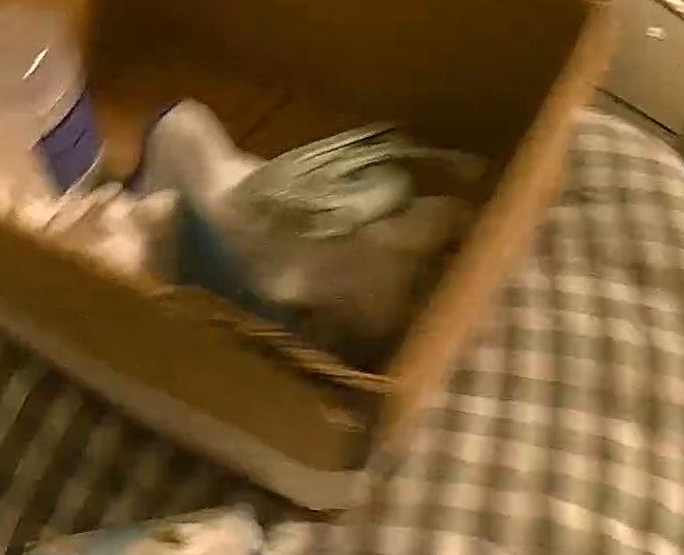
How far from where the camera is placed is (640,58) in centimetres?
149.9

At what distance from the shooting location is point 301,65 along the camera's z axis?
304 millimetres

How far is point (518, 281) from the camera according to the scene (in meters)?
0.259

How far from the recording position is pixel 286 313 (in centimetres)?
18.3

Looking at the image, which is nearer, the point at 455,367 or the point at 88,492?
the point at 88,492

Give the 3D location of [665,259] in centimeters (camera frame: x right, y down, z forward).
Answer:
(13.7, -1.6, 25.1)

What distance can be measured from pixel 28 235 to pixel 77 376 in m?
0.074

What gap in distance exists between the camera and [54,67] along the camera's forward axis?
0.214 m

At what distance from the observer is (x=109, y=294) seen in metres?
0.134

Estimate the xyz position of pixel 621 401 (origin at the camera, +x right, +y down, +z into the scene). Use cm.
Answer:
(10.3, 3.8, 22.0)

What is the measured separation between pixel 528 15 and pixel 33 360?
0.229 metres

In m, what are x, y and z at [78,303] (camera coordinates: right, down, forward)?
(-0.062, 0.005, 0.147)

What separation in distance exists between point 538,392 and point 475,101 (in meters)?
0.123

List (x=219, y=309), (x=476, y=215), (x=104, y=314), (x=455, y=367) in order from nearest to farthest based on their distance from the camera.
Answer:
(x=219, y=309)
(x=104, y=314)
(x=476, y=215)
(x=455, y=367)

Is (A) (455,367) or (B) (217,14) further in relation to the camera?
(B) (217,14)

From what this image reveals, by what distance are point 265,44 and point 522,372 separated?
0.621 ft

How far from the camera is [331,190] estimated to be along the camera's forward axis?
0.193 metres

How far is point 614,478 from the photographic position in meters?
0.199

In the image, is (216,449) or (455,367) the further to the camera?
(455,367)

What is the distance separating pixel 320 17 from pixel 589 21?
0.117 m

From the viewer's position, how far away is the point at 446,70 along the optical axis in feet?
0.879

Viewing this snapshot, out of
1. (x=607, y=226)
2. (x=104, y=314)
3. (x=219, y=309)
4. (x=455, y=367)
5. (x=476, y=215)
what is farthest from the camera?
(x=607, y=226)

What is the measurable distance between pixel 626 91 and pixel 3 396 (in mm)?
1704
